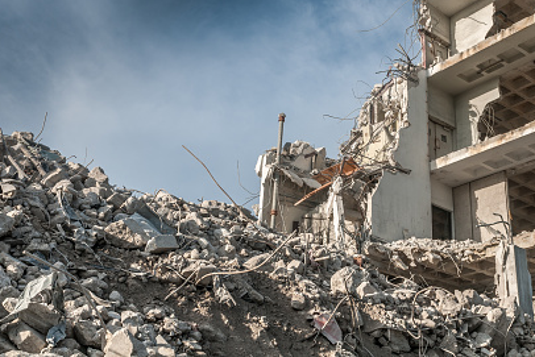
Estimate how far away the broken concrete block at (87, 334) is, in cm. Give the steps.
Edges: (74, 333), (103, 333)
Actual size ≈ 24.7 cm
Size in the image = 103 - 74 = 29 px
Focal length ≈ 650 px
Depth = focal length · actual size / size in the image = 650 · 24.7 / 29 = 553.6 cm
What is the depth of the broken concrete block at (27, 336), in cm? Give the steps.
Edges: (8, 326), (43, 349)
Actual size ≈ 34.3 cm
Size in the image = √((43 - 8)² + (349 - 326)²) = 42 px
Depth = focal length · actual size / size in the image = 650 · 34.3 / 42 = 530.8 cm
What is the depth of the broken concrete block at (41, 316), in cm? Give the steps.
Edges: (28, 306), (56, 324)
Actual size ≈ 28.6 cm
Size in the image = √((56 - 28)² + (324 - 306)²) = 33 px
Depth = focal length · actual size / size in the image = 650 · 28.6 / 33 = 563.3 cm
